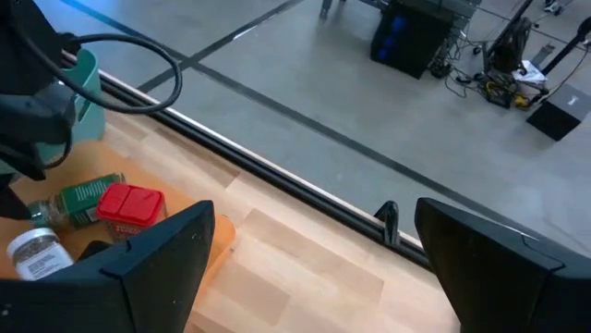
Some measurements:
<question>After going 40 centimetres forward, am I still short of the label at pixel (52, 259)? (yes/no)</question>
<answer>No.</answer>
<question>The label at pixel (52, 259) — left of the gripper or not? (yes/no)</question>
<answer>Yes.</answer>
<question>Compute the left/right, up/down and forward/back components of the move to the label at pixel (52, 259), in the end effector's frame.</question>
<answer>27.4 centimetres left, 15.6 centimetres down, 17.1 centimetres forward.</answer>
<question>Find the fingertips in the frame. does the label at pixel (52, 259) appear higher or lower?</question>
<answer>Lower.</answer>
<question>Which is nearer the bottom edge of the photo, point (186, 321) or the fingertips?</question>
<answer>Point (186, 321).</answer>
